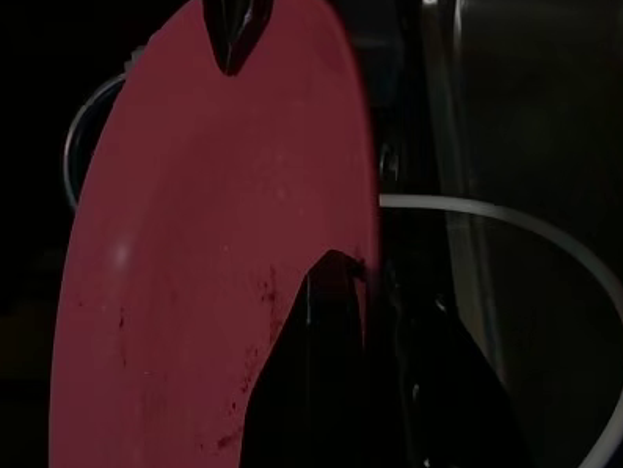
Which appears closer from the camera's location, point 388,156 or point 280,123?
point 280,123

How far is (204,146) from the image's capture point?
0.196 metres

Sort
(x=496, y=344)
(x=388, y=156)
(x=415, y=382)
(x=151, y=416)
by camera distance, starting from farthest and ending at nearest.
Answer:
(x=388, y=156)
(x=496, y=344)
(x=151, y=416)
(x=415, y=382)

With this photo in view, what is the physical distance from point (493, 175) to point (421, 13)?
0.185m

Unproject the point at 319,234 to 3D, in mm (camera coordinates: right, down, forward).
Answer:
(2, 0, 139)

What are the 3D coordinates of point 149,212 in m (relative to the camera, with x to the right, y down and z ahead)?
(-0.058, -0.008, 0.226)

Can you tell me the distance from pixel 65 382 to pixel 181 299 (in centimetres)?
7.7

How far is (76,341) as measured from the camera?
0.249 m

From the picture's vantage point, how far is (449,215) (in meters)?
0.514

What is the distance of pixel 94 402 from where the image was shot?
0.770 ft

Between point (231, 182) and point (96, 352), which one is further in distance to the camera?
point (96, 352)

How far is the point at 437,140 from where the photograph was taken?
1.820 ft

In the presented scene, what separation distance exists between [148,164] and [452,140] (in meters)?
0.370

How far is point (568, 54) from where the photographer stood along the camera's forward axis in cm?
56.3

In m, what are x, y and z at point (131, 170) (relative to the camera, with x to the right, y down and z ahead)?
(-0.067, -0.024, 0.234)

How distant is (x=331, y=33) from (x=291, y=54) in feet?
0.082

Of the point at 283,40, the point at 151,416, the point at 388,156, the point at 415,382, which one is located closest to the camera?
the point at 415,382

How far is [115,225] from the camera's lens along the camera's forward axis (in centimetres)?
24.2

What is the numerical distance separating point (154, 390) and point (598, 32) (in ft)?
1.685

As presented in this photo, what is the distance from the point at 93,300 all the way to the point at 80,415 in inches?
1.64

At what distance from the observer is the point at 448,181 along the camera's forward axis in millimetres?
531

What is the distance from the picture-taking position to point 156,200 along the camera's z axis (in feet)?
0.733
